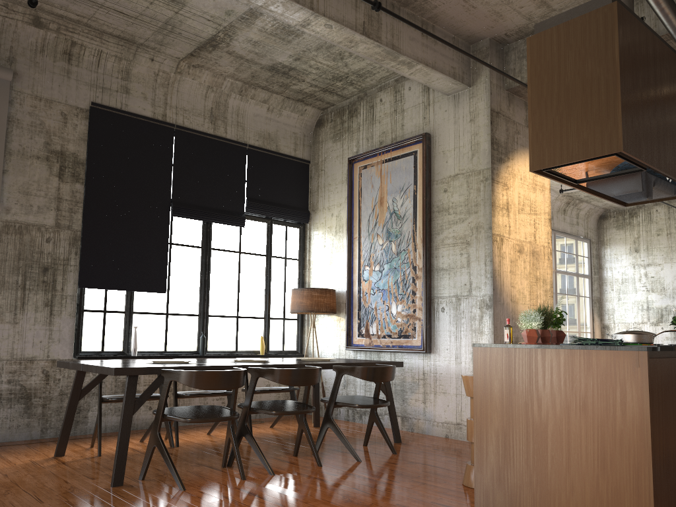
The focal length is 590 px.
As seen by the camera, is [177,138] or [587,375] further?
[177,138]

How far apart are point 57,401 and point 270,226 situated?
418cm

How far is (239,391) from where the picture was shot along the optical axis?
9.09 metres

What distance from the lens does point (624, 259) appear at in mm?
17134

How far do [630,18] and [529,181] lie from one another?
4.24 meters

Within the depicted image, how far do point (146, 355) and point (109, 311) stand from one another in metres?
0.80

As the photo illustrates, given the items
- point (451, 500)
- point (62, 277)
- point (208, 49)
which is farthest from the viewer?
point (208, 49)

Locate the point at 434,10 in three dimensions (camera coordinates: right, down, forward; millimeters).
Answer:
(1171, -3197, 7135)

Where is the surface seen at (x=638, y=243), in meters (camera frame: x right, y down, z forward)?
(8.67, -0.82, 16.87)

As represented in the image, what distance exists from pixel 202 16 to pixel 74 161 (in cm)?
252

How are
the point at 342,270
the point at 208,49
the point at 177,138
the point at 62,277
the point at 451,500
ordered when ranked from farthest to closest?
the point at 342,270, the point at 177,138, the point at 208,49, the point at 62,277, the point at 451,500

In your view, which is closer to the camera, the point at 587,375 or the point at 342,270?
the point at 587,375

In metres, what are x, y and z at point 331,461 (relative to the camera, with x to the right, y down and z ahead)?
(-0.07, 1.98, 6.15)

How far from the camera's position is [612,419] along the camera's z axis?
361 cm

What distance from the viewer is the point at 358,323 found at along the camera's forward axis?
9077 mm

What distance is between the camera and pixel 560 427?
3.85 metres

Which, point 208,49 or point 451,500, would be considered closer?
point 451,500

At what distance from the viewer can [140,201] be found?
828cm

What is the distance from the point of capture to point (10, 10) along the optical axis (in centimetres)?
715

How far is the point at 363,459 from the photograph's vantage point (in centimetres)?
624

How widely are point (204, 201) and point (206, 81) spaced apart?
1.84m

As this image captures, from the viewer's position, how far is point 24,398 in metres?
7.10

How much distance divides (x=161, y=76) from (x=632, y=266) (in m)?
14.2
